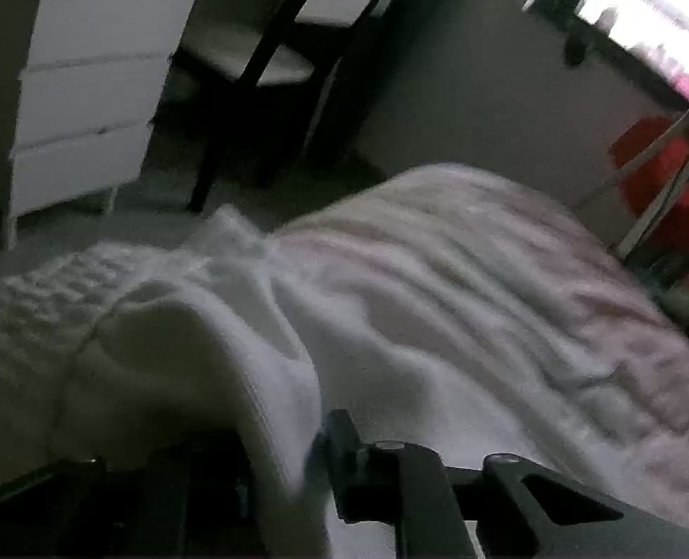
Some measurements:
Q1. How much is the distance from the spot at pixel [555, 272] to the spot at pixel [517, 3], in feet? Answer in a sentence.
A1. Going straight from the spot at pixel [555, 272] to the spot at pixel [517, 3] covers 4.6 ft.

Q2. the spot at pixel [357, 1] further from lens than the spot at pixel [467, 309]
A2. Yes.

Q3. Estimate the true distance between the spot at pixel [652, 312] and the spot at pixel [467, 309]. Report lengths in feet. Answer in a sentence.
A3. The distance separating the spot at pixel [652, 312] and the spot at pixel [467, 309] is roughly 1.2 ft.

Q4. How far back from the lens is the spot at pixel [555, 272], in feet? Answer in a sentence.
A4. The estimated depth of the spot at pixel [555, 272] from the camera is 1.7 ft.

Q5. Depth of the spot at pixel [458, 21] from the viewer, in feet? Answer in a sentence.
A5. The spot at pixel [458, 21] lies at roughly 5.3 ft from the camera.

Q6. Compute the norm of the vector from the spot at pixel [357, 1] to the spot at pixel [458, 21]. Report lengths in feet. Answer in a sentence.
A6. The segment joining the spot at pixel [357, 1] and the spot at pixel [458, 21] has a length of 1.8 ft.

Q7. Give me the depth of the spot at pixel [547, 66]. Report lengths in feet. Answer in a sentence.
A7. The spot at pixel [547, 66] sits 5.0 ft from the camera.

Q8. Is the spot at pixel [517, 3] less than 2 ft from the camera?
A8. No.

